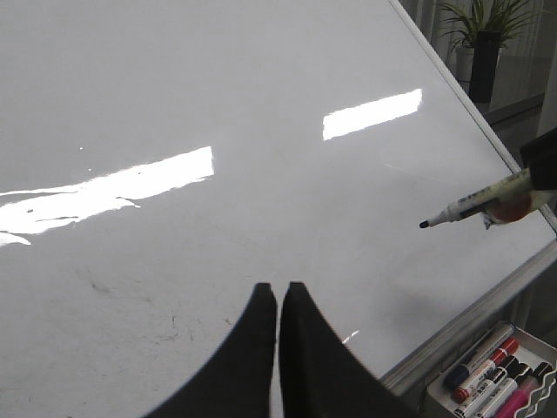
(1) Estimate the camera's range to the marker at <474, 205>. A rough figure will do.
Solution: 0.31 metres.
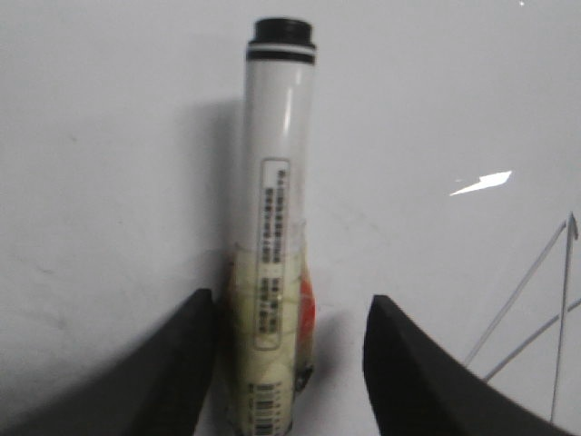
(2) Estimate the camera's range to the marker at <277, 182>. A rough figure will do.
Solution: 0.09 metres.
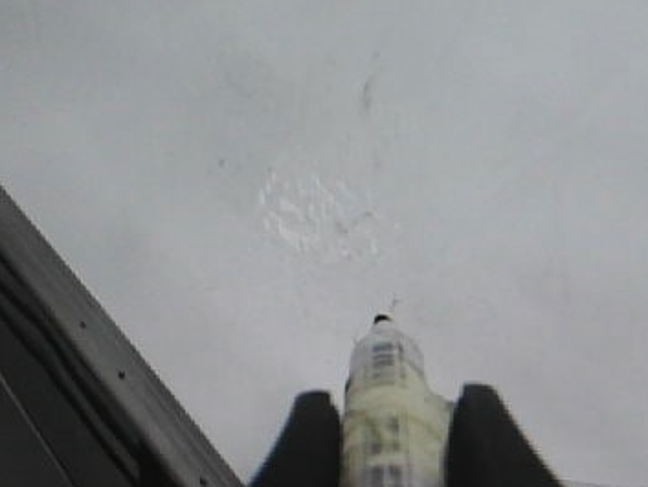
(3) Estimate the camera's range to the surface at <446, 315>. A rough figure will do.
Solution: 0.32 metres.
